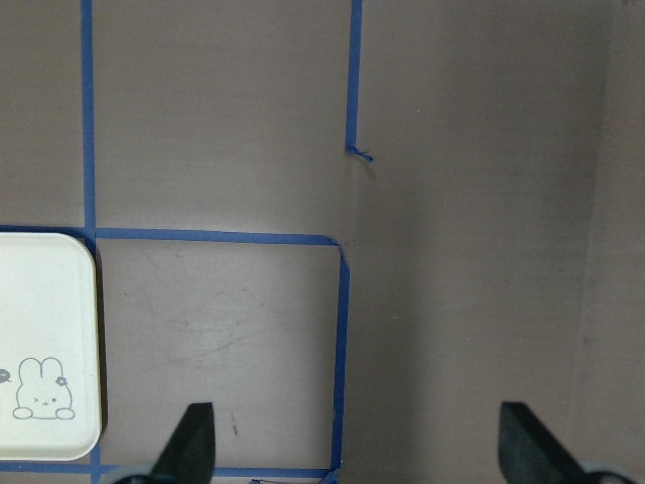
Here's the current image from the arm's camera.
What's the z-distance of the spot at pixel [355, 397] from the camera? around 18.4 inches
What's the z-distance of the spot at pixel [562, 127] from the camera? around 17.3 inches
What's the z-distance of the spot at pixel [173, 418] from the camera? around 18.2 inches
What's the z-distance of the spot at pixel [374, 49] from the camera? around 16.7 inches
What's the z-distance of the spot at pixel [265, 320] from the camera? around 17.8 inches
